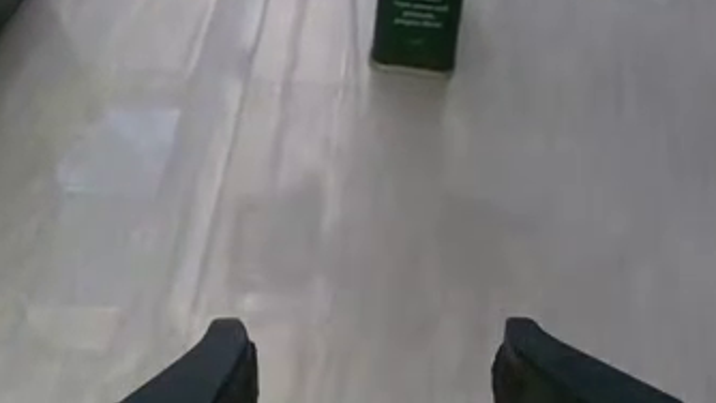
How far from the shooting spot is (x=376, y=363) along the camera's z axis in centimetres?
18.9

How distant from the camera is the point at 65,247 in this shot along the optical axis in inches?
8.37

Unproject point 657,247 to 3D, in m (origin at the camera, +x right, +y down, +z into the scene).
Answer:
(0.090, 0.014, 0.217)

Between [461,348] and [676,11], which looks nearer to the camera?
[461,348]

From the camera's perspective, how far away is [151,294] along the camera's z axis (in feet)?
0.661

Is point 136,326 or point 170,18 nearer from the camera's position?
point 136,326

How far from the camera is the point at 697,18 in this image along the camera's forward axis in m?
0.300

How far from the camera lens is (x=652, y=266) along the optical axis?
0.212 meters

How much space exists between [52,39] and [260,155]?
117 millimetres

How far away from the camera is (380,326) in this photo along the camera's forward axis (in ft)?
0.644

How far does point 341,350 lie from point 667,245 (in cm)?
10.6

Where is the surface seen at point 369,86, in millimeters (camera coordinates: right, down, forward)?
(4, -43, 267)

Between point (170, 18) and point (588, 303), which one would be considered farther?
point (170, 18)

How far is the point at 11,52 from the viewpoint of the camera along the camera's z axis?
0.921 feet

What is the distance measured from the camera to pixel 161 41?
0.938 feet

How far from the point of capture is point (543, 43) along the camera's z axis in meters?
0.286

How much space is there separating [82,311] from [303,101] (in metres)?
0.112

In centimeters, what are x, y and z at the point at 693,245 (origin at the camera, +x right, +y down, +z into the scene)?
(10.2, 1.4, 21.8)

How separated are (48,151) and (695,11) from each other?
0.871ft
